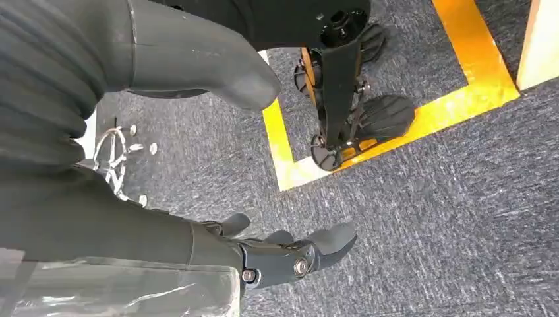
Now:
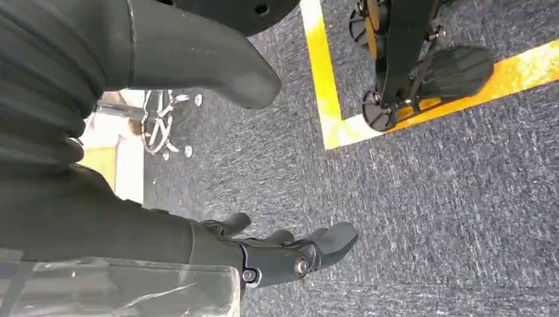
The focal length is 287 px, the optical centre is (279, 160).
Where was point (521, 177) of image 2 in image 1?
[448, 204]
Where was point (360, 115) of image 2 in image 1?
[309, 157]
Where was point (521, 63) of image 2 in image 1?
[434, 108]
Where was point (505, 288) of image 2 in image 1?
[450, 308]
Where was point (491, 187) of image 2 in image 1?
[426, 214]
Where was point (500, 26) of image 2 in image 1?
[414, 79]
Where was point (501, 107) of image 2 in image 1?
[424, 145]
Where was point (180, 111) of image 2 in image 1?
[134, 160]
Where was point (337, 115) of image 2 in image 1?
[289, 158]
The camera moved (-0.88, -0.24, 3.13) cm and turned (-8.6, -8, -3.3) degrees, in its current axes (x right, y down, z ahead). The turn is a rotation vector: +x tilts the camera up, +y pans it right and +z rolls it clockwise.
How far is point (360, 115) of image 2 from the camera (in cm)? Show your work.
In image 1: (309, 157)
Lens distortion: small
Corrected for the turn = (309, 157) rotated by (8.6, 8, 3.3) degrees = (352, 116)
Disparity in x = 352 - 360 = -8 px, too small to triangulate
Depth ~ 68.7 cm
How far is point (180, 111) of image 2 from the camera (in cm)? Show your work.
In image 1: (134, 160)
Lens distortion: small
Corrected for the turn = (134, 160) rotated by (8.6, 8, 3.3) degrees = (181, 111)
Disparity in x = 181 - 180 = 1 px, too small to triangulate
Depth ~ 127.6 cm
